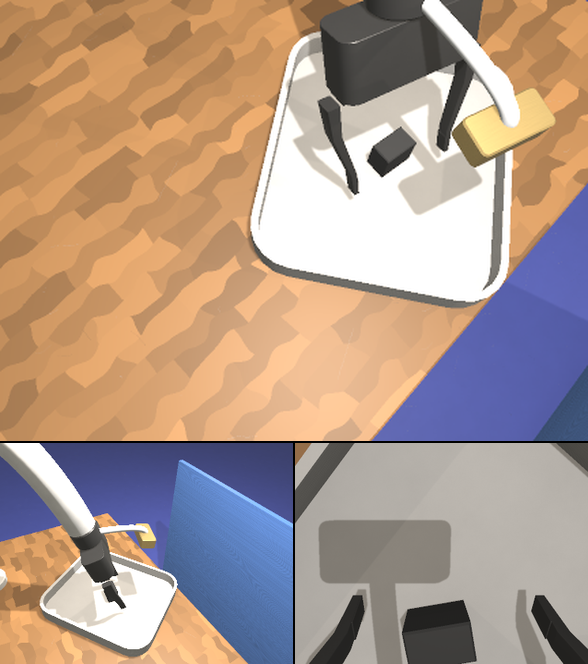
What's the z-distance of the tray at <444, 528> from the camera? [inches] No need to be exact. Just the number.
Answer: 7
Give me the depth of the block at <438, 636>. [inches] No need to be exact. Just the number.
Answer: 6
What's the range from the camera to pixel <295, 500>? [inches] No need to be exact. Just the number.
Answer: 6
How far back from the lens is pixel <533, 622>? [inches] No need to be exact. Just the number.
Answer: 7
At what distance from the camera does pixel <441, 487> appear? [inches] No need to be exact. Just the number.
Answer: 7
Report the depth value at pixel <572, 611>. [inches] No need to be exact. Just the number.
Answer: 7
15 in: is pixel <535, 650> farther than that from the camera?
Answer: no
